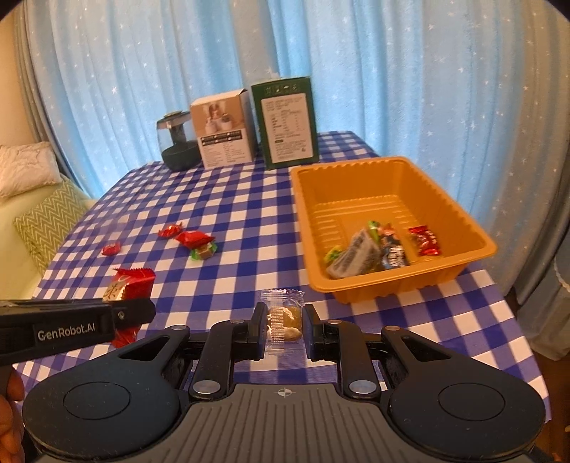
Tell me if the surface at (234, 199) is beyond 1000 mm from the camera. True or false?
false
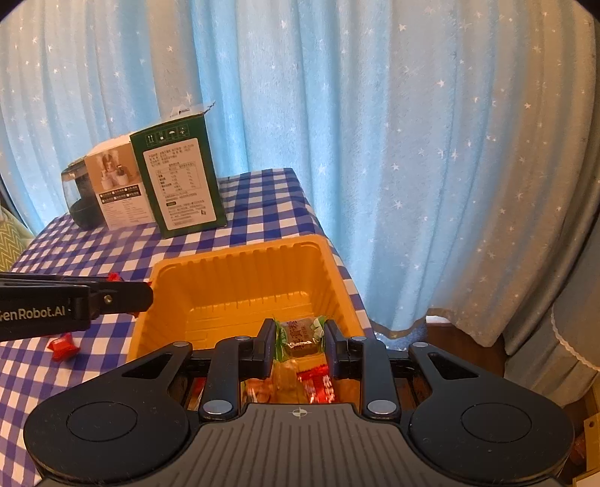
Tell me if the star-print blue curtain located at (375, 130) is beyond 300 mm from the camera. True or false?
true
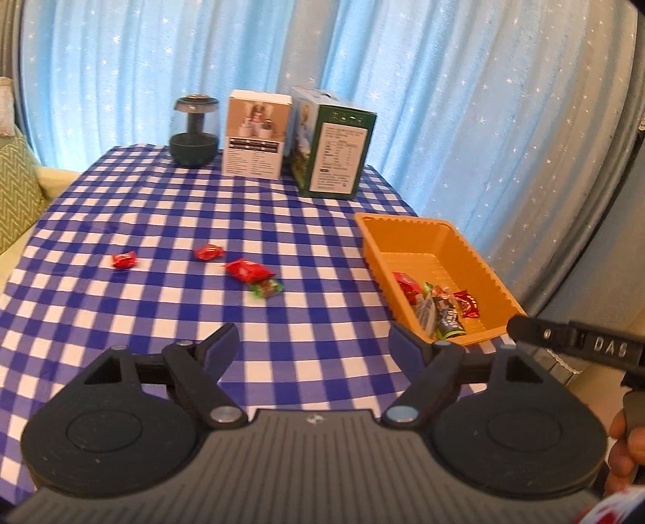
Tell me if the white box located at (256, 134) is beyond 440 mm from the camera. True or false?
true
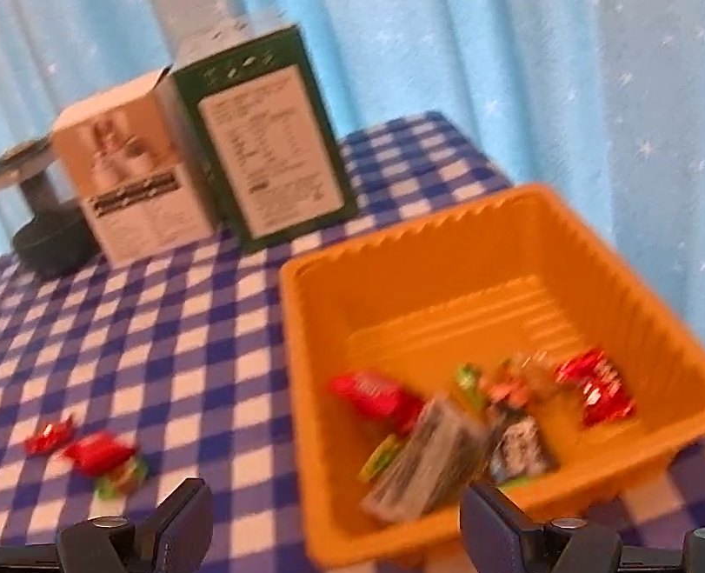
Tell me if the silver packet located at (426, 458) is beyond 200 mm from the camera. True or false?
true
